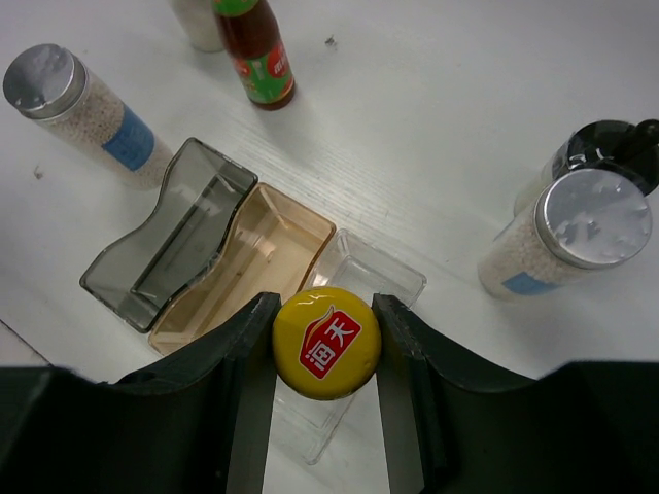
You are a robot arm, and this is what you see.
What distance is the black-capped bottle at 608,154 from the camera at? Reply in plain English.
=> I'd estimate 0.264m.
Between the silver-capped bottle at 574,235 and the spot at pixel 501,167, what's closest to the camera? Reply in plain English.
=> The silver-capped bottle at 574,235 is closest.
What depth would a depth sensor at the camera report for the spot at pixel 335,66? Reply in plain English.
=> Close to 0.437m.
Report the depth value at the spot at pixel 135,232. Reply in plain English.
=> Close to 0.362m.
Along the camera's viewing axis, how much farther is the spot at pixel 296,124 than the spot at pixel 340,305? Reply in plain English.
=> Looks like 0.307m.
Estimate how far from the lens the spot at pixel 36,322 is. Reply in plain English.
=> Roughly 0.399m from the viewpoint.
